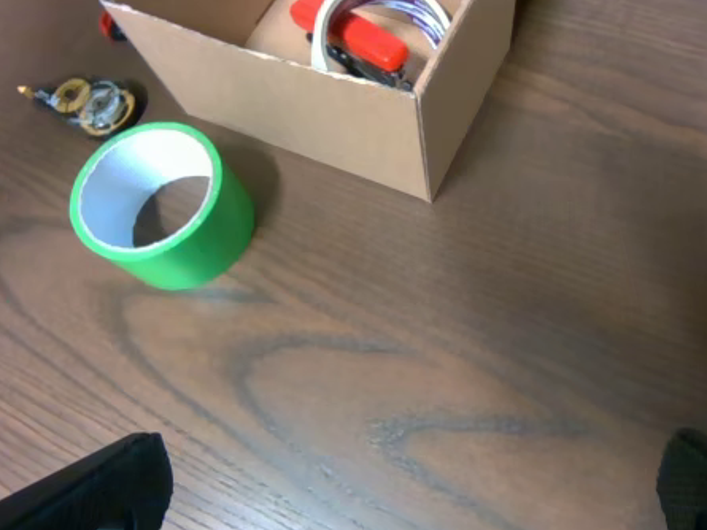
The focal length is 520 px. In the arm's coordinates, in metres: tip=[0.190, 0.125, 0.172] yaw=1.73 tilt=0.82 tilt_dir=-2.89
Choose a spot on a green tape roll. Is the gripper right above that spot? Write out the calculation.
Green tape roll: at (159, 154)
Where the gripper would land: (447, 484)
Gap right in the image ≈ -0.174 m
Gap up in the image ≈ 0.188 m
Image right, in the arm's axes = (cos(yaw), sin(yaw)) = (cos(1.73), sin(1.73)) = (-0.159, 0.987)
Image up, in the arm's axes = (-sin(yaw), cos(yaw)) = (-0.987, -0.159)
Move = gap right × image right + gap up × image up = -0.174 × (-0.159, 0.987) + 0.188 × (-0.987, -0.159) = (-0.158, -0.202) m
Goal = tip + move = (0.190, 0.125) + (-0.158, -0.202) = (0.032, -0.077) m
Length of the move = √((-0.158)² + (-0.202)²) = 0.256 m
Lined up (within 0.02 m)? 0.256 ≥ 0.02, so no
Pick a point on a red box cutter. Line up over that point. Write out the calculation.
Red box cutter: at (372, 43)
Where the gripper would land: (447, 484)
Gap right in the image ≈ -0.039 m
Gap up in the image ≈ 0.252 m
Image right, in the arm's axes = (cos(yaw), sin(yaw)) = (cos(1.73), sin(1.73)) = (-0.159, 0.987)
Image up, in the arm's axes = (-sin(yaw), cos(yaw)) = (-0.987, -0.159)
Move = gap right × image right + gap up × image up = -0.039 × (-0.159, 0.987) + 0.252 × (-0.987, -0.159) = (-0.243, -0.079) m
Goal = tip + move = (0.190, 0.125) + (-0.243, -0.079) = (-0.053, 0.046) m
Length of the move = √((-0.243)² + (-0.079)²) = 0.256 m
Lined up already (within 0.02 m)? 0.256 ≥ 0.02, so no
